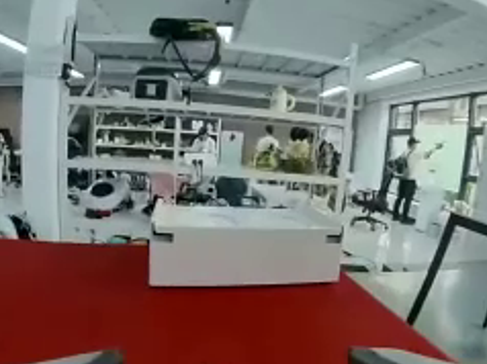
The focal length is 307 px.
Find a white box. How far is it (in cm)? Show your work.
Pixel: (242, 248)
Edge pixels: (148, 245), (340, 250)
Span in the image = √((340 - 148)² + (250 - 245)²) = 192 px
Actual span ≈ 24.5 cm
Depth = focal length × actual span / span in the image = 307 × 24.5 / 192 = 39.2 cm
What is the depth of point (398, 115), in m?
5.551
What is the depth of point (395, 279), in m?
2.588
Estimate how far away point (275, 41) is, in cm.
446.2
